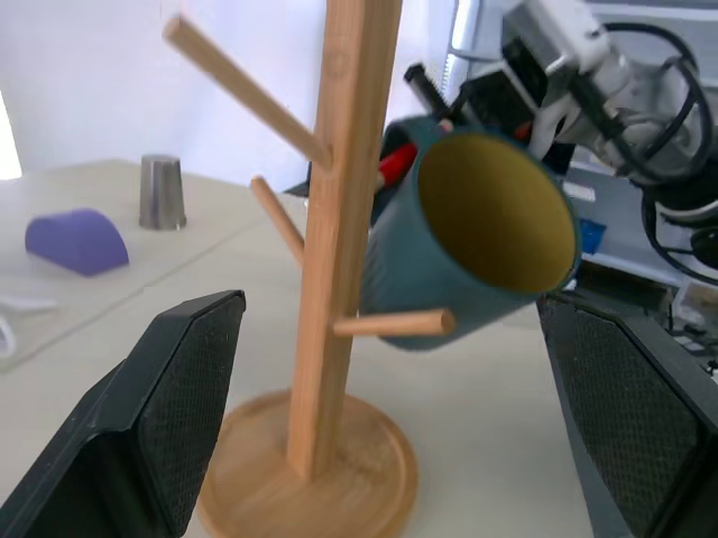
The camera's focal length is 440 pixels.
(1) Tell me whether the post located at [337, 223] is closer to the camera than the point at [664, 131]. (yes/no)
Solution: yes
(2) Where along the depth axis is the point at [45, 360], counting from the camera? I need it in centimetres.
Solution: about 32.8 cm
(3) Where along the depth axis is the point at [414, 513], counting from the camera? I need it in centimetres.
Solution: about 25.6 cm
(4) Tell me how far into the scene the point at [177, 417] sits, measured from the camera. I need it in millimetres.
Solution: about 67 mm
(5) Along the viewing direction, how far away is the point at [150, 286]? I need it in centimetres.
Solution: about 45.1 cm
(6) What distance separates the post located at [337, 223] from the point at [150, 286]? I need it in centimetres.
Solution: about 33.4 cm
